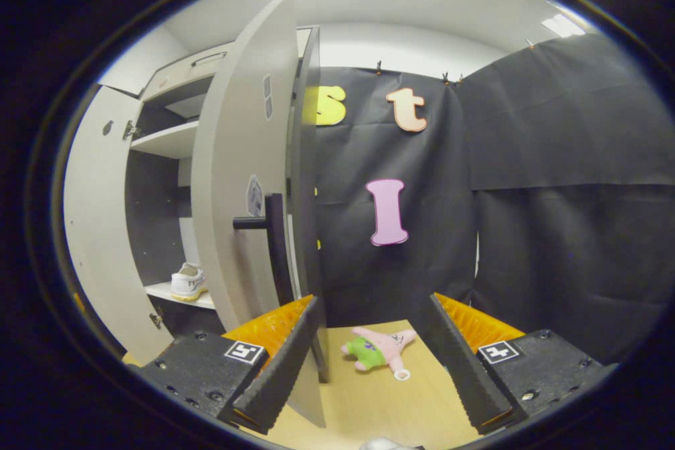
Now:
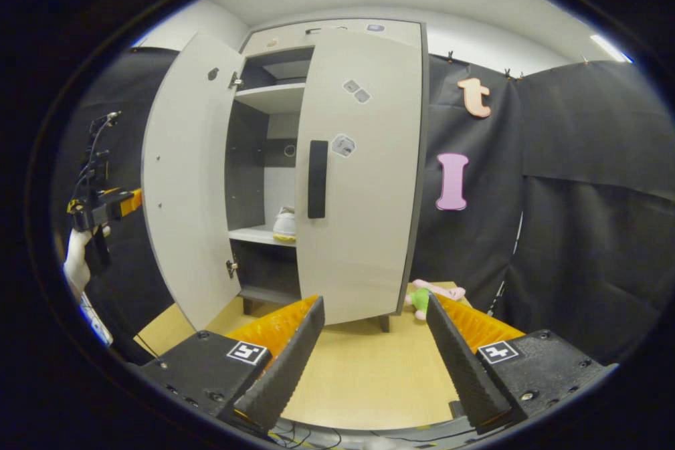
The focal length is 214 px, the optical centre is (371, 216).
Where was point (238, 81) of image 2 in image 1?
[133, 130]
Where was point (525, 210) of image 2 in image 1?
[481, 230]
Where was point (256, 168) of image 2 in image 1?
[171, 220]
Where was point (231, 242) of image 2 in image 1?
[149, 297]
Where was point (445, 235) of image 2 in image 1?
[390, 271]
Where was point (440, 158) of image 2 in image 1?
[369, 186]
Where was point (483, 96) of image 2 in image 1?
[416, 107]
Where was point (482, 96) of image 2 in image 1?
[416, 107]
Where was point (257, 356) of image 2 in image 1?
on the gripper
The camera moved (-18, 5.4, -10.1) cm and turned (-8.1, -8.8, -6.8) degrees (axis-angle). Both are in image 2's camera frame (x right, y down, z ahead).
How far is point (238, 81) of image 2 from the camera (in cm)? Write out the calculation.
Same point in image 1: (133, 130)
Lens distortion: too large to triangulate
Depth ≈ 38.2 cm
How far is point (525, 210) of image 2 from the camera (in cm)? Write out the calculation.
Same point in image 1: (481, 230)
Lens distortion: too large to triangulate
Depth ≈ 94.5 cm
